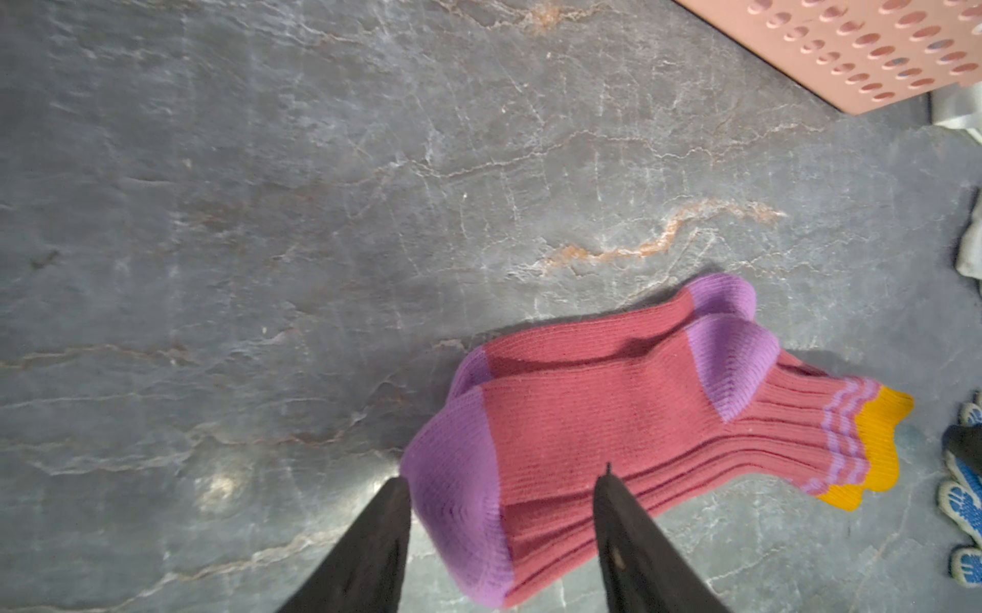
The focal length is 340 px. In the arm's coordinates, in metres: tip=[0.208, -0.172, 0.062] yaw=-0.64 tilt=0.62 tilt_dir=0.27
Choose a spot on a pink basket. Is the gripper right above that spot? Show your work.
Pink basket: pixel (867, 52)
Going straight down, the gripper lands at: (447, 436)
Error right in the picture ≈ 0.218 m
Error up in the picture ≈ 0.175 m
Picture right, in the arm's axes = (cos(yaw), sin(yaw)) = (cos(-0.64), sin(-0.64)) = (0.802, -0.597)
Picture up, in the arm's axes = (-sin(yaw), cos(yaw)) = (0.597, 0.802)
Move = error right × picture right + error up × picture up = 0.218 × (0.802, -0.597) + 0.175 × (0.597, 0.802) = (0.279, 0.010) m
Goal = tip + move = (0.208, -0.172) + (0.279, 0.010) = (0.487, -0.162) m
Length of the move = √(0.279² + 0.010²) = 0.279 m
Lined up (within 0.02 m)? 0.279 ≥ 0.02, so no
